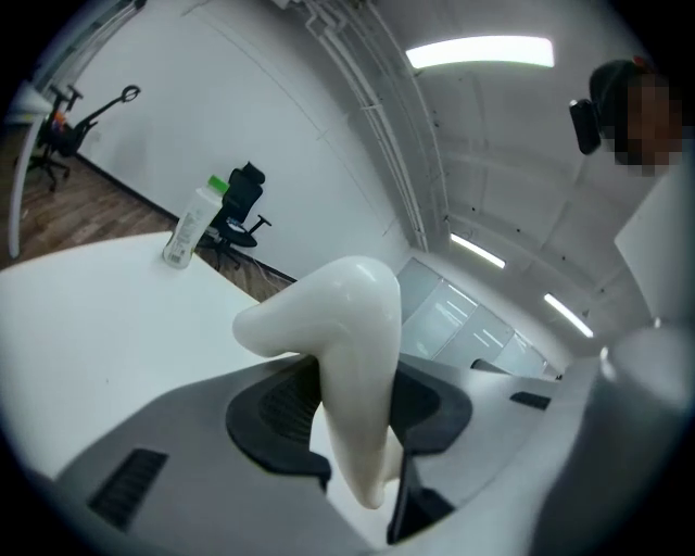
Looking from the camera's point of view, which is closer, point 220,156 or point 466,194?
point 220,156

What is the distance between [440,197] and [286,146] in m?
3.408

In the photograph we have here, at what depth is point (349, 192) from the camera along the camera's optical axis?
268.2cm

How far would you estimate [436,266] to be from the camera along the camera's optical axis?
4.231 metres

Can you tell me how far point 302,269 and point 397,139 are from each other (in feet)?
9.629

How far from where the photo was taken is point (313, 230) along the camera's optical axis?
8.904 ft

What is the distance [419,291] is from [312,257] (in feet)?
9.866

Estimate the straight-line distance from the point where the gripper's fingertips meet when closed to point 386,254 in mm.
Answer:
4383

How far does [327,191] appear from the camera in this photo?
8.049 feet

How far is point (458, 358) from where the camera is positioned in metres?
3.139

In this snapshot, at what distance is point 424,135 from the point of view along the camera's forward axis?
215.5cm

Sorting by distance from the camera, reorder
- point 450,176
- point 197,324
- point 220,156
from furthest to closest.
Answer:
point 450,176 > point 220,156 > point 197,324

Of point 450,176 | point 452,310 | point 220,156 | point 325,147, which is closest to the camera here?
point 220,156

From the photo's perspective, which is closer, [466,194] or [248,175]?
[248,175]

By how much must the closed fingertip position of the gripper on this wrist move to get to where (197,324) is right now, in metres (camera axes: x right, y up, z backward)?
(-0.248, -0.024, -0.094)

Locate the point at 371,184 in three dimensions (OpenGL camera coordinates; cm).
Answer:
(49.0, 175.2, -284.7)

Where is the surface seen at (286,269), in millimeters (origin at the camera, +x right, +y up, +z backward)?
(-1077, 112, -2835)

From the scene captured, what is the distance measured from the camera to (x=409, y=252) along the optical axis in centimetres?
478.8

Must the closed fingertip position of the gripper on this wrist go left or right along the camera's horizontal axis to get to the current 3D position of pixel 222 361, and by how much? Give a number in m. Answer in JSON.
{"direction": "left", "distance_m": 0.195}

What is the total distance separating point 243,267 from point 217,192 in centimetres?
217.3

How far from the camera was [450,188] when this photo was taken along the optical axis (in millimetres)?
3102

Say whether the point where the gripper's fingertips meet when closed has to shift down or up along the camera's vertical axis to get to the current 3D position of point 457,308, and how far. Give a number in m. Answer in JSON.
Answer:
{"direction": "down", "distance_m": 0.766}

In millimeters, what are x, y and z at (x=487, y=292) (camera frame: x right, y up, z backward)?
(3490, -412, -3309)

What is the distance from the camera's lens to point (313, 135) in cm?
182.0

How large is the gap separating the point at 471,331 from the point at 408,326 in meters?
1.568

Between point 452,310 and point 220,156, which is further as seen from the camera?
point 452,310

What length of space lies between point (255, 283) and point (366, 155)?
2715 mm
